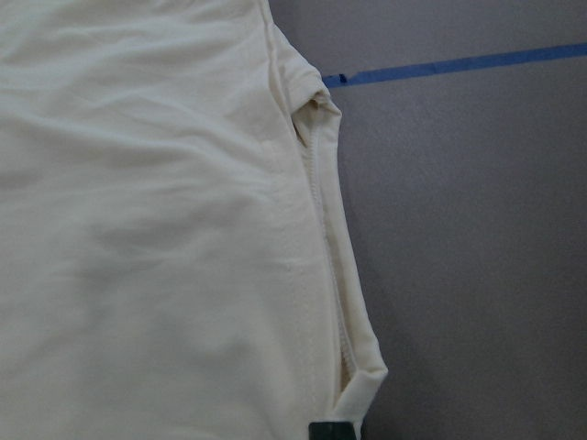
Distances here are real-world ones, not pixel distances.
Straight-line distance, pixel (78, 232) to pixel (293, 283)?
4.6 inches.
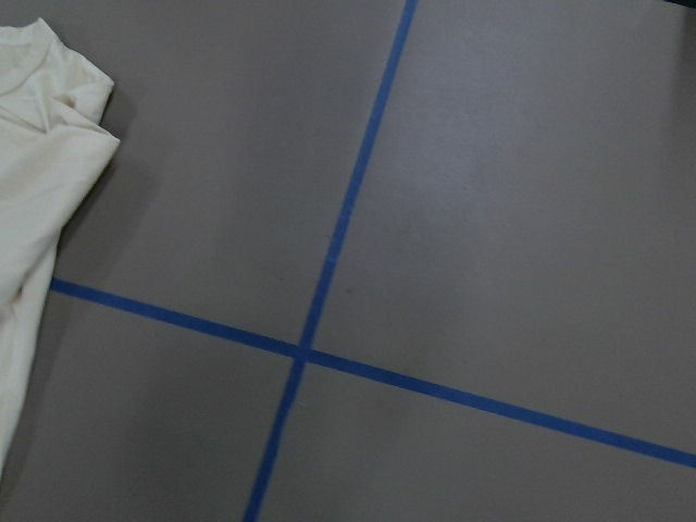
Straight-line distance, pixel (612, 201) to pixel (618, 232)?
1.0 inches.
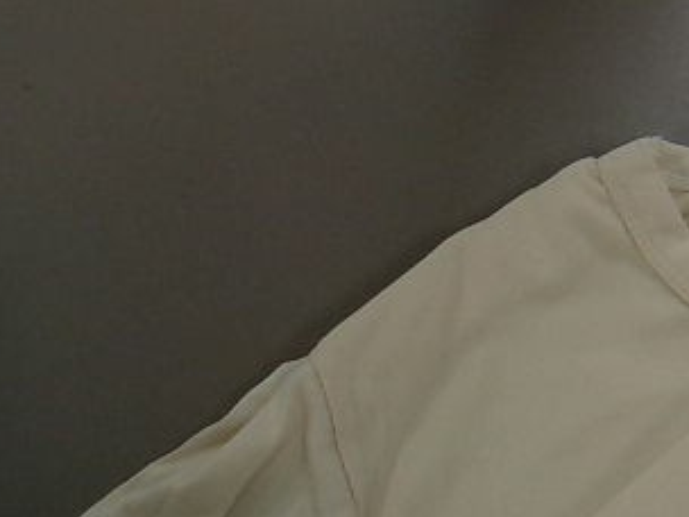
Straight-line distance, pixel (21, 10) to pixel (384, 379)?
8.9 inches.
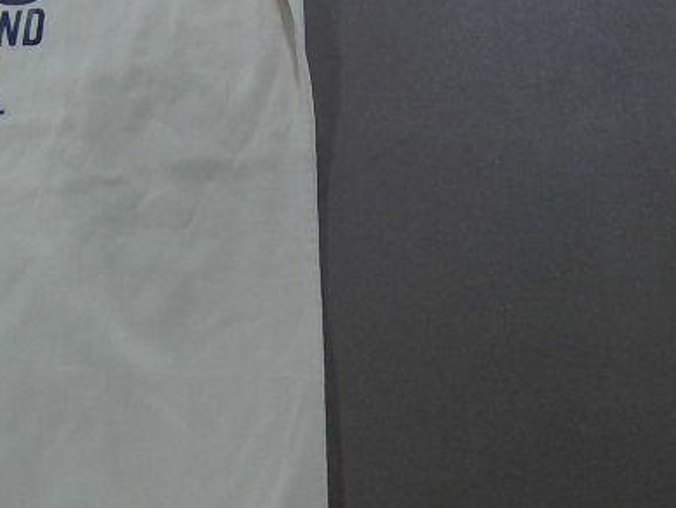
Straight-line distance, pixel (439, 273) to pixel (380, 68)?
3.3 inches.
